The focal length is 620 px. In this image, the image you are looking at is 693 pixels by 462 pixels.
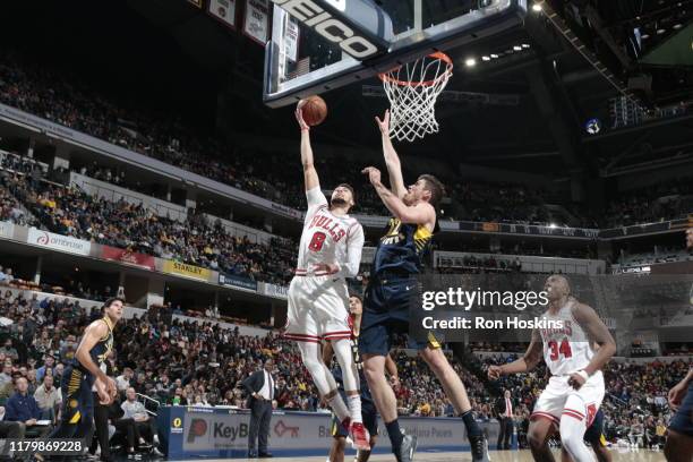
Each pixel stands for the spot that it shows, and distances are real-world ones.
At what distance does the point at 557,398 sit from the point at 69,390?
16.3 ft

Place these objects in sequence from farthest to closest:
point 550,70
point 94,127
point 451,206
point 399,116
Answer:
point 451,206
point 550,70
point 94,127
point 399,116

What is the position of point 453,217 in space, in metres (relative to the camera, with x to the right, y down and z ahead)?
(6.57, -0.80, 38.03)

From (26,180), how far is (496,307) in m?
22.7

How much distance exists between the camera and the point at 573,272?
3728 centimetres

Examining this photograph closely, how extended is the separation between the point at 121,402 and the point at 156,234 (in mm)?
14833

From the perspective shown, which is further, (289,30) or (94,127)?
(94,127)

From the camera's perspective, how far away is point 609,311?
110 ft

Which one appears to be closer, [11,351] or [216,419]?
[216,419]

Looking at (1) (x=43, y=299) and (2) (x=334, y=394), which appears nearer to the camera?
(2) (x=334, y=394)

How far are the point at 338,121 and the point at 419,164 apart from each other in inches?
242

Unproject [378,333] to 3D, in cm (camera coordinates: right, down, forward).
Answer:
(25, 79, 476)

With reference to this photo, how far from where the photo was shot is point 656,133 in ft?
127

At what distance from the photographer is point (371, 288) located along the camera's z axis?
4.94 metres

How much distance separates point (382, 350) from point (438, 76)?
18.5 ft

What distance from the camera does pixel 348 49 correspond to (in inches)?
259

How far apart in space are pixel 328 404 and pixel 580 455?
1905 millimetres

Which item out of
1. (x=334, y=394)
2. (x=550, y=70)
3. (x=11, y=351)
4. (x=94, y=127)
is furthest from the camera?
(x=550, y=70)

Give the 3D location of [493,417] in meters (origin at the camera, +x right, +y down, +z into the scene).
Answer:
(5.61, 7.13, 23.70)

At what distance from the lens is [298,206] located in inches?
1347

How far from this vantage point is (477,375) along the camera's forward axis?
30.0 meters

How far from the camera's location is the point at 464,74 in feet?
108

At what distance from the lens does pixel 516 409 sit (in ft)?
78.4
